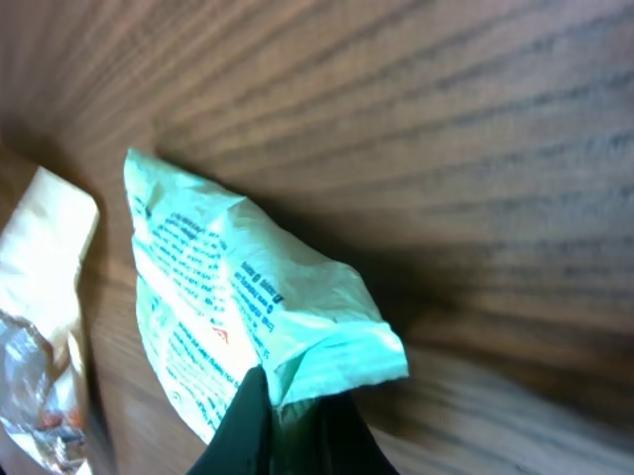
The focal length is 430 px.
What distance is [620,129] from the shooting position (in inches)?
2.68

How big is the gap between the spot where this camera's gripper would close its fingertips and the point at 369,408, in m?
0.031

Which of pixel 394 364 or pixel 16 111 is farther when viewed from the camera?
pixel 16 111

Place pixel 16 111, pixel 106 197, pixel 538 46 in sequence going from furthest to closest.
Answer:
pixel 16 111, pixel 106 197, pixel 538 46

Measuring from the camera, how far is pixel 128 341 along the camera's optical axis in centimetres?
21.7

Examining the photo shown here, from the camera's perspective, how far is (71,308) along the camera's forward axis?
0.717ft

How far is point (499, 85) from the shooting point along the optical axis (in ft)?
0.255

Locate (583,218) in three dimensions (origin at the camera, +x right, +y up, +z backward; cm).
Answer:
(4.6, 0.3, -7.4)

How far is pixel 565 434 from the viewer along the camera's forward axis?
85mm

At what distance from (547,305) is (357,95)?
5.9 centimetres

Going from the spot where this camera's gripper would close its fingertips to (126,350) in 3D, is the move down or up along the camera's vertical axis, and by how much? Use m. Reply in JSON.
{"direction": "down", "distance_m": 0.025}

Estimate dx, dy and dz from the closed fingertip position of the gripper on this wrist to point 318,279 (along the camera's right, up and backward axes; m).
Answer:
(0.003, 0.026, 0.008)

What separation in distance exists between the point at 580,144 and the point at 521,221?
0.016m

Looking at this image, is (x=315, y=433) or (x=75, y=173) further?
(x=75, y=173)

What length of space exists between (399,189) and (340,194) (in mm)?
17

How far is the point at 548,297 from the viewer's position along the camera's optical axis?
0.081m

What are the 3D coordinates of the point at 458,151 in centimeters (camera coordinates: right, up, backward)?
(2.8, 1.7, -8.5)

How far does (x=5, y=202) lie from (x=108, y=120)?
8.5 cm

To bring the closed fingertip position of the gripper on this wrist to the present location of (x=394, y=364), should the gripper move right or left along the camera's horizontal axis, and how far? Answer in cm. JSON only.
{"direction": "right", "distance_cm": 1.7}

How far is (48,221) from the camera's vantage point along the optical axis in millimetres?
200

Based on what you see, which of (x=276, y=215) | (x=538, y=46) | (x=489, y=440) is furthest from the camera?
(x=276, y=215)

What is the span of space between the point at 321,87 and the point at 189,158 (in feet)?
0.204

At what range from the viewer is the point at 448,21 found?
8.1 centimetres

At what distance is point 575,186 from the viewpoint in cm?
7.4

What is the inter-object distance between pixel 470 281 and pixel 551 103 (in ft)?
0.122

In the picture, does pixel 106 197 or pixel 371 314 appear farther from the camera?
pixel 106 197

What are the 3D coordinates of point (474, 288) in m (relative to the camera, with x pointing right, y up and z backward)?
(0.033, -0.011, -0.090)
